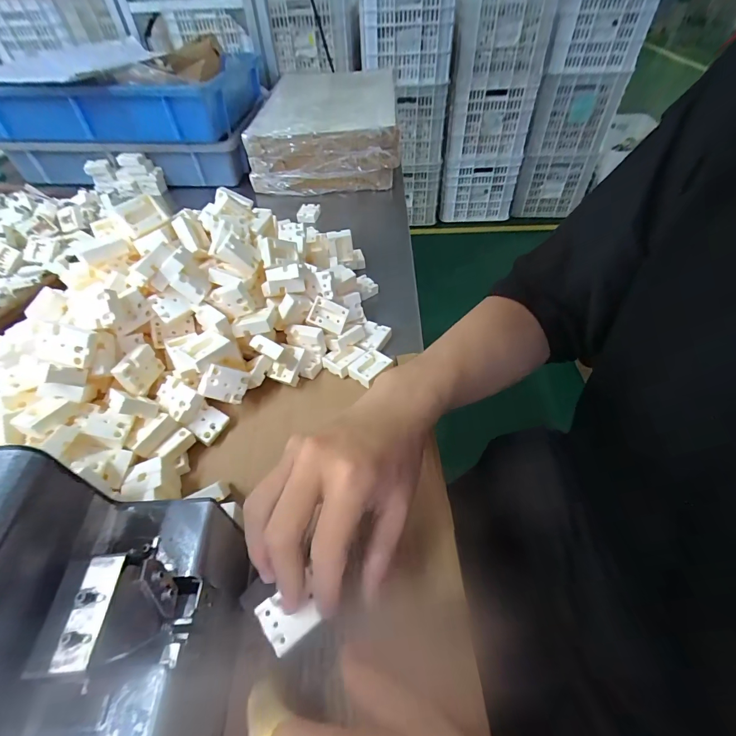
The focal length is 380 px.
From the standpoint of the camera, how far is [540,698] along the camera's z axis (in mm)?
305

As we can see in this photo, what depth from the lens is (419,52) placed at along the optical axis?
1368mm

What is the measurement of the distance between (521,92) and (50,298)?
187.3 centimetres

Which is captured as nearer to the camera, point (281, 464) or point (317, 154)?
point (281, 464)

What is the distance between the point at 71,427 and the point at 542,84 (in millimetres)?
1991

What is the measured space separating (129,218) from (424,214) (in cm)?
189.2

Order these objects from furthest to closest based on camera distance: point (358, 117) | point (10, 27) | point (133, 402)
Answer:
point (10, 27) → point (358, 117) → point (133, 402)

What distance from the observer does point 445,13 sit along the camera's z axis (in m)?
1.293

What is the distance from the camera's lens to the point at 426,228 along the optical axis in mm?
2023

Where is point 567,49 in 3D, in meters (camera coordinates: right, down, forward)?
(0.774, -1.232, 1.488)

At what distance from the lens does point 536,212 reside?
205.4 cm

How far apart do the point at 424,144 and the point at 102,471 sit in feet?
6.349

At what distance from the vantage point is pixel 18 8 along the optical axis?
1.442m

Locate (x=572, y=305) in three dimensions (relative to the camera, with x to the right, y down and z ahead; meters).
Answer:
(0.171, -0.053, 0.322)

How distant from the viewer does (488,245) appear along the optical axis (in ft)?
6.418

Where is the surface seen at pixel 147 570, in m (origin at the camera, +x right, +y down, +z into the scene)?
(-0.104, 0.096, 0.182)

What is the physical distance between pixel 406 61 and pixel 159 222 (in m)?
1.473

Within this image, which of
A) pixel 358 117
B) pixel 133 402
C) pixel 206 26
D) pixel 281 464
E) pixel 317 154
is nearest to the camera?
pixel 281 464

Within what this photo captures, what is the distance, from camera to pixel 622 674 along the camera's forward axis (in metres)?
0.288

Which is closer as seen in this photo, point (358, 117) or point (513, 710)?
point (513, 710)

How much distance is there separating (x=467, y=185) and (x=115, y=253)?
1.952 metres

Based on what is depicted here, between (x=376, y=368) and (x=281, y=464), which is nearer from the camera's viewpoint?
(x=281, y=464)

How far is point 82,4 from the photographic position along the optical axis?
53.23 inches
